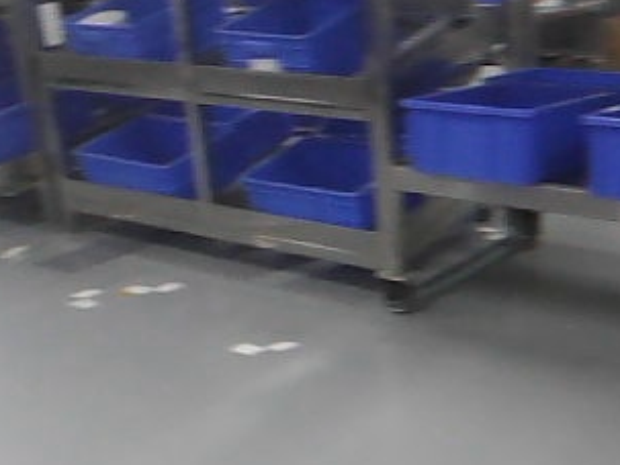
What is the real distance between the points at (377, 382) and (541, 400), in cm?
39.8
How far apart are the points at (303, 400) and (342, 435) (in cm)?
21.0
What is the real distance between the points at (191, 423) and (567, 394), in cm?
80.4
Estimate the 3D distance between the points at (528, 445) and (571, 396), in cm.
16.5
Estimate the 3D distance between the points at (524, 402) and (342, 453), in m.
0.44
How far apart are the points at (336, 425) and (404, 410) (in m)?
0.16
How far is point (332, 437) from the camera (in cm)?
204.8
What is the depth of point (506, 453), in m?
2.01
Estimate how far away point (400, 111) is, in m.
2.44
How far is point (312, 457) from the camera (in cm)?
195.0
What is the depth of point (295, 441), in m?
2.04
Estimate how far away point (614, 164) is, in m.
2.08
